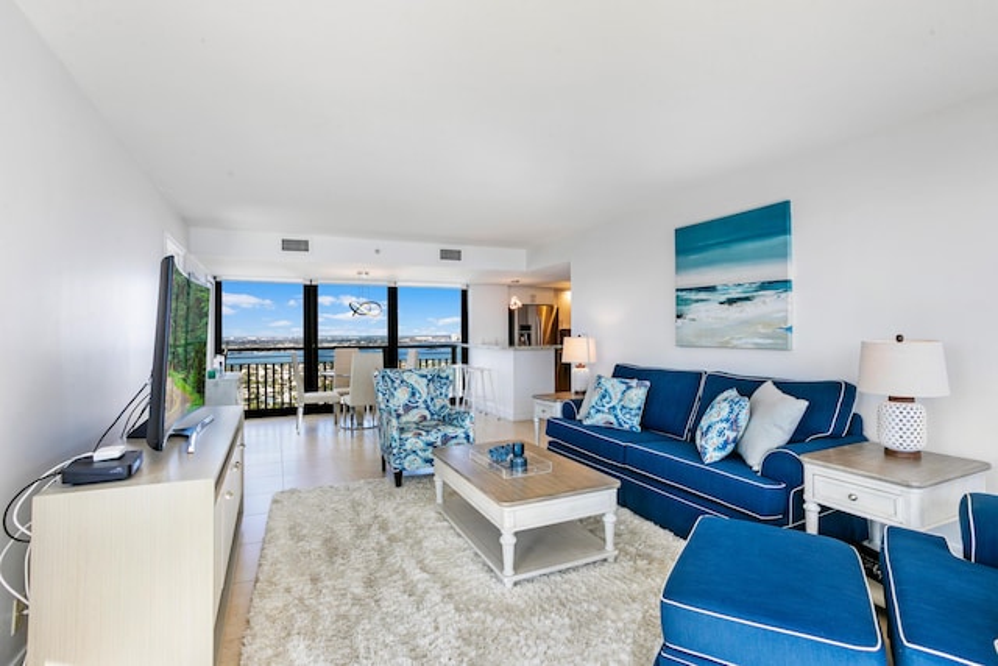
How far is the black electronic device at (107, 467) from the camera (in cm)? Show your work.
Edge pixels: (60, 476), (141, 462)
Actual span ~ 27.7 cm
Apparent span = sqrt((141 - 60)**2 + (476 - 462)**2) = 82 px
Focal length ~ 480 px
Depth = focal length * actual span / apparent span = 480 * 27.7 / 82 = 162.1 cm
